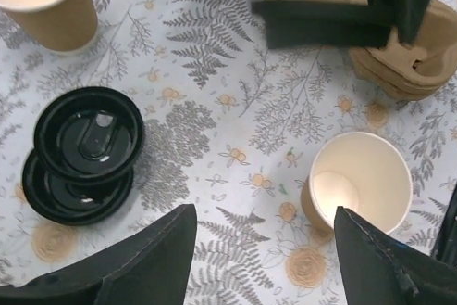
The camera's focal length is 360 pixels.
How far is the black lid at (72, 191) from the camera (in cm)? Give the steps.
Real span ≈ 8.5 cm
Endpoints: (22, 182), (124, 201)
Span in the image = sqrt((124 - 22)^2 + (201 - 182)^2) = 104 px
Distance from the camera = focal length * real span / span in the image = 360 * 8.5 / 104 = 29.4 cm
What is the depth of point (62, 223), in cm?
31.0
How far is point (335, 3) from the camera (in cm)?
16.8
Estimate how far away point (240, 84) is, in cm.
39.6
